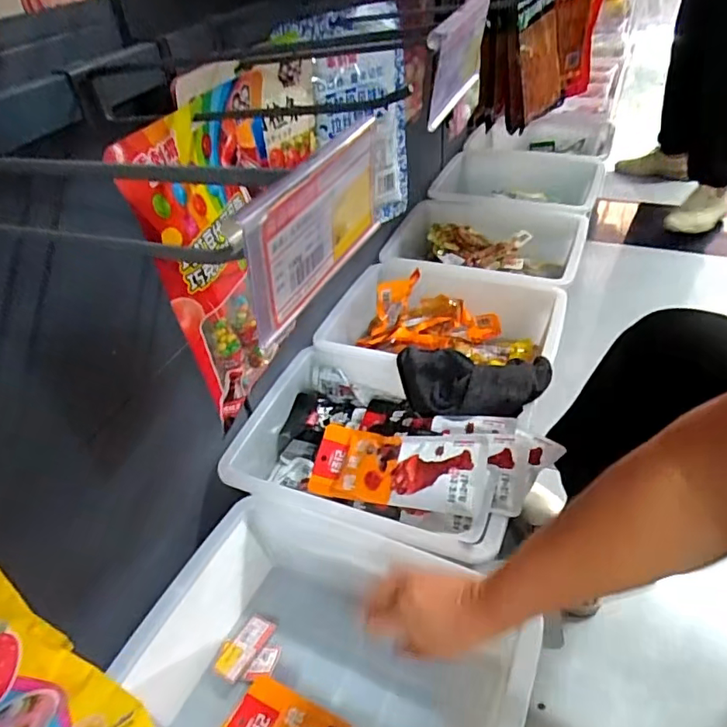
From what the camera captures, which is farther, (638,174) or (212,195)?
(638,174)

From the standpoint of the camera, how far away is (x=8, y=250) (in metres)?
0.420

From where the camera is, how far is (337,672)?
581 millimetres

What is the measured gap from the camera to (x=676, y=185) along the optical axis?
1.619 metres

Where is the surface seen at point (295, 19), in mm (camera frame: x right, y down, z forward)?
(-71, -358, 555)

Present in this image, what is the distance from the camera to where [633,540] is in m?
0.346

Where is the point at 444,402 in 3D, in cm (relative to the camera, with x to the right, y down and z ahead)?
(10.8, 5.2, 70.9)

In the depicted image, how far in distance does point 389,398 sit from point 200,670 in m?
0.428

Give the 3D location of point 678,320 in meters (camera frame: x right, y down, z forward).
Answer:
(0.324, -0.044, 0.550)

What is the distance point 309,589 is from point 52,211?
49.0cm

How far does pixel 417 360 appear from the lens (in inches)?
29.72

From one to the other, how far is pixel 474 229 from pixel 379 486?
708mm

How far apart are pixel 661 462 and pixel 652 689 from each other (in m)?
0.496

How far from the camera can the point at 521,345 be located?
0.925 m

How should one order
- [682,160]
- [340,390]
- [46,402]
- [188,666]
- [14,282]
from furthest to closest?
[682,160]
[340,390]
[188,666]
[46,402]
[14,282]

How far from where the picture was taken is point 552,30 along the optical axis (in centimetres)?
98.3

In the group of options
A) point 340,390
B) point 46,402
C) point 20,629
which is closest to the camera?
point 20,629

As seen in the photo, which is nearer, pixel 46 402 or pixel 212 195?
pixel 212 195

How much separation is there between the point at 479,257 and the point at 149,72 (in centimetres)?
80.2

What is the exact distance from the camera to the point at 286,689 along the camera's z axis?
1.820ft

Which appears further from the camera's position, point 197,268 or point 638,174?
point 638,174

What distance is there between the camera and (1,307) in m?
0.436

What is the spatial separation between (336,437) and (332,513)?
0.123 meters
